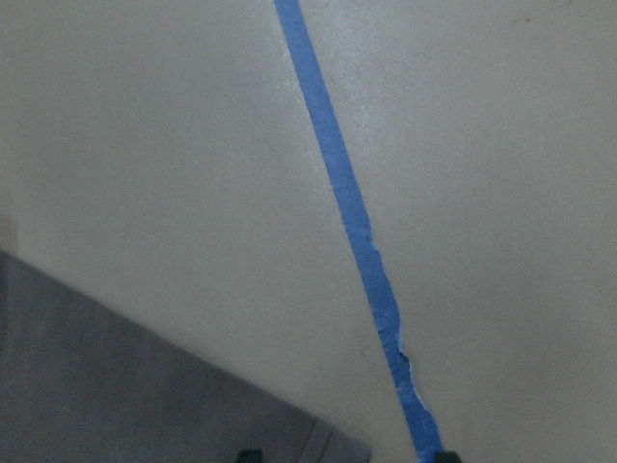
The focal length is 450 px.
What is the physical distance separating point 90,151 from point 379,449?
17.0 centimetres

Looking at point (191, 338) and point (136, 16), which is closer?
point (191, 338)

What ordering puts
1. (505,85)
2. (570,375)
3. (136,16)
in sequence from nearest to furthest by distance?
(570,375) → (505,85) → (136,16)

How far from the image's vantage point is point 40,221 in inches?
7.52

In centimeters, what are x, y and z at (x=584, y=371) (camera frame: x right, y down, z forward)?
(9.9, 5.1, 16.0)

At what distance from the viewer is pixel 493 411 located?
161 millimetres

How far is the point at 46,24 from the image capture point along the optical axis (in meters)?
0.209

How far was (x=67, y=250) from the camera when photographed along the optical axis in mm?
187

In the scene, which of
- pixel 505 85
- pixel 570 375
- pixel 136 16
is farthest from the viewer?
pixel 136 16

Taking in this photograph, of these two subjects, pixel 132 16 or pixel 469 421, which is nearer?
pixel 469 421

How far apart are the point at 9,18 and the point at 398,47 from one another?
185 mm

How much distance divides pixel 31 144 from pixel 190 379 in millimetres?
126

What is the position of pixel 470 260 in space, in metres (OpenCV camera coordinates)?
(0.062, 0.012, 0.171)

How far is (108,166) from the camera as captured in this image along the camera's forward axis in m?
0.193

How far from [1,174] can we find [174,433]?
0.136 m

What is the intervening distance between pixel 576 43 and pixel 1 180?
25.3 centimetres

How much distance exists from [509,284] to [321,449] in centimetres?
9.3

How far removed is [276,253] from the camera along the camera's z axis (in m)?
0.179

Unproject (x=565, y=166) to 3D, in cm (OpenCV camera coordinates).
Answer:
(10.0, -2.5, 17.4)

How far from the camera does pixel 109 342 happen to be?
179 mm

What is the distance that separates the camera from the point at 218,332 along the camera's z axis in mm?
175

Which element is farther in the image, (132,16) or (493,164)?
(132,16)

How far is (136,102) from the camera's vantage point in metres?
0.197
